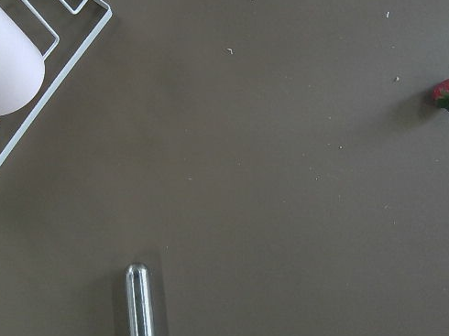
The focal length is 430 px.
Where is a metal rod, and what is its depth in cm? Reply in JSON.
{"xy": [137, 273], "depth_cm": 38.9}
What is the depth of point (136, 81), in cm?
43.1
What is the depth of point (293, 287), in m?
0.408
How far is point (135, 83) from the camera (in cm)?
43.1
